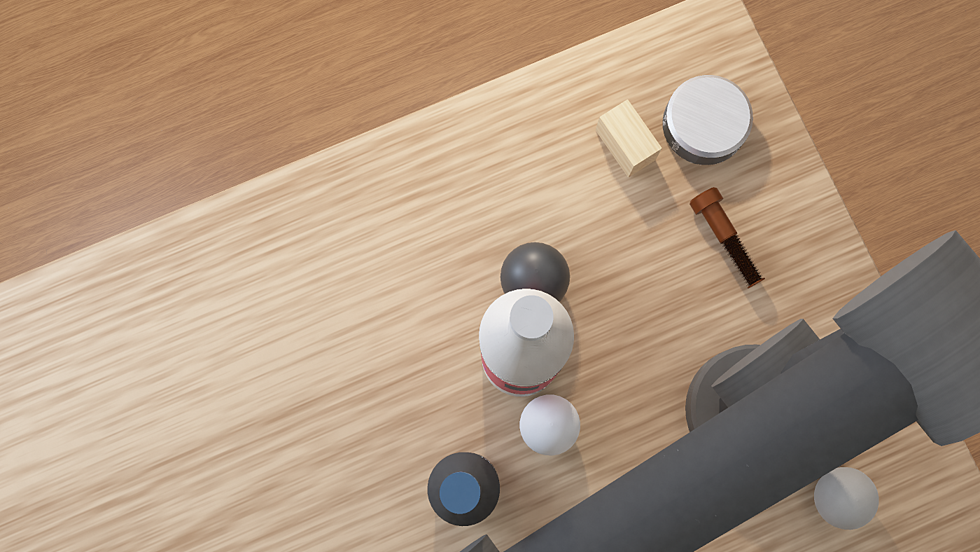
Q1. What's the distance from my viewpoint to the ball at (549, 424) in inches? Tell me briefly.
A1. That's 36.9 inches.

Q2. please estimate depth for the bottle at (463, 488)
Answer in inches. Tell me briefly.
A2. 29.9 inches.

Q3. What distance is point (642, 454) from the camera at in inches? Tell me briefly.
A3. I'd say 39.0 inches.

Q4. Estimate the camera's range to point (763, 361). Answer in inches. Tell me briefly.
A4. About 31.4 inches.

